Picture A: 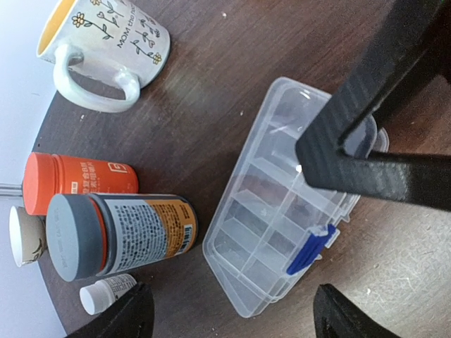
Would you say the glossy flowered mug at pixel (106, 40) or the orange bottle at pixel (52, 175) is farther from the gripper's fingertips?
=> the glossy flowered mug
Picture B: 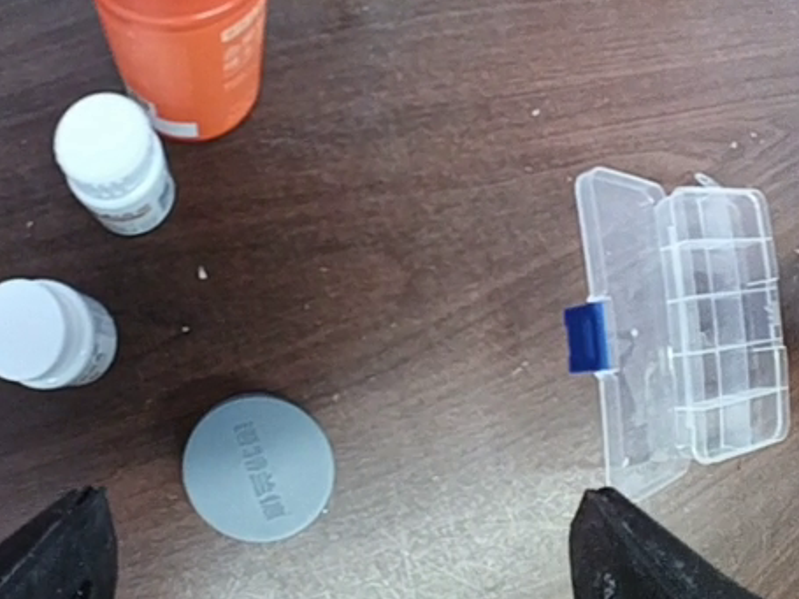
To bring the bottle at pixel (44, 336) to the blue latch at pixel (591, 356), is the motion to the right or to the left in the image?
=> right
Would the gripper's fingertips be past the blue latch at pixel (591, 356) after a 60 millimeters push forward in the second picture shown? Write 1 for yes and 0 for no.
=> 0
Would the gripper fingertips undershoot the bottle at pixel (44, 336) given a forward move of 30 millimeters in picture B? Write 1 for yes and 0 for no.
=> 1
